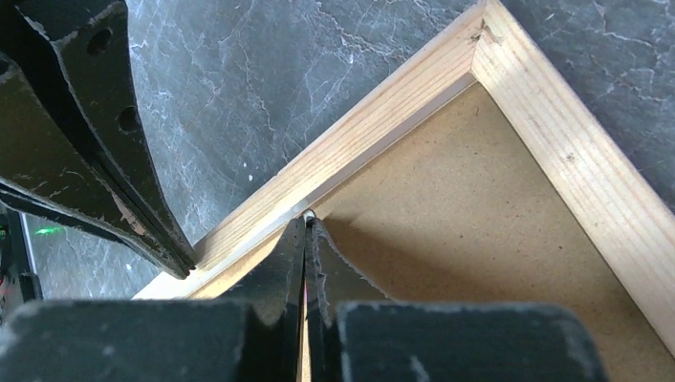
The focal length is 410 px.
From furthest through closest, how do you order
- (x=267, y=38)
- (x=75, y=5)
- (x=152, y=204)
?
(x=267, y=38)
(x=152, y=204)
(x=75, y=5)

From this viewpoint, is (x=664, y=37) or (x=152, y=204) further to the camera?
(x=152, y=204)

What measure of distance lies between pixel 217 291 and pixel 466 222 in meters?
0.123

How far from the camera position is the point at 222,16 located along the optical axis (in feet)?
0.671

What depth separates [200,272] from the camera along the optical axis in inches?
7.17

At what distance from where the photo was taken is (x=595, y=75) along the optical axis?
0.112 meters

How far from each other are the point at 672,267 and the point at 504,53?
61mm

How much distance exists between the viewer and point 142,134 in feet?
0.424

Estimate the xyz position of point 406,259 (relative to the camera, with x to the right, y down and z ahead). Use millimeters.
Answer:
(22, 22, 134)

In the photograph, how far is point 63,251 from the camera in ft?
1.086

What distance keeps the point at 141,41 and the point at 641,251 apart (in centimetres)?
27.3

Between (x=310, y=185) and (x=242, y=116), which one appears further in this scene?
(x=242, y=116)

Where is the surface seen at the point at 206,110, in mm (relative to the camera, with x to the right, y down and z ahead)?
(-69, -43, 212)

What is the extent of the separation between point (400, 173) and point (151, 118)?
0.588 feet

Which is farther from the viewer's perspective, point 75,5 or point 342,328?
point 75,5

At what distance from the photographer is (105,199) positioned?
12.7 centimetres

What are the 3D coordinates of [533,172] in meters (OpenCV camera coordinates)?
(0.052, -0.005, 0.114)

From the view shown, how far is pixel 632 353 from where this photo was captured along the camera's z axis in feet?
0.339

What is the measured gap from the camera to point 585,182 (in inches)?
3.96

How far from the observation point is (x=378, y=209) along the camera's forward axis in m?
0.140

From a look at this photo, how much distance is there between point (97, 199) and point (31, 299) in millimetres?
339

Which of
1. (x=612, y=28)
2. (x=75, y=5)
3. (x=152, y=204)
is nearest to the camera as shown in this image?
(x=75, y=5)
